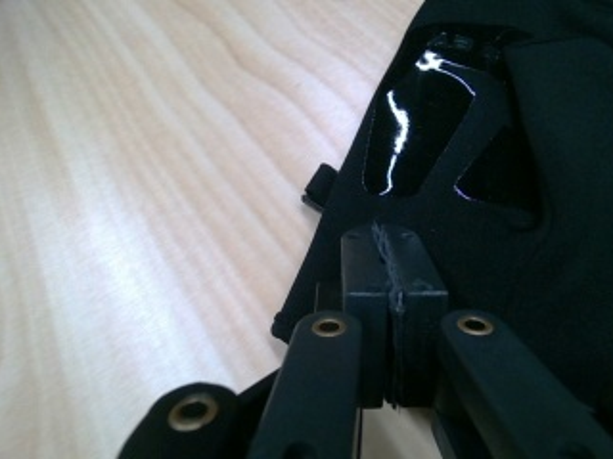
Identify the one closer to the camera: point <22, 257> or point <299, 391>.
point <299, 391>

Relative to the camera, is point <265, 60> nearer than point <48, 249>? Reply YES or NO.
NO

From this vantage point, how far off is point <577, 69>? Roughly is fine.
5 in

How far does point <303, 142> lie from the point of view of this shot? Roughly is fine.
6 in

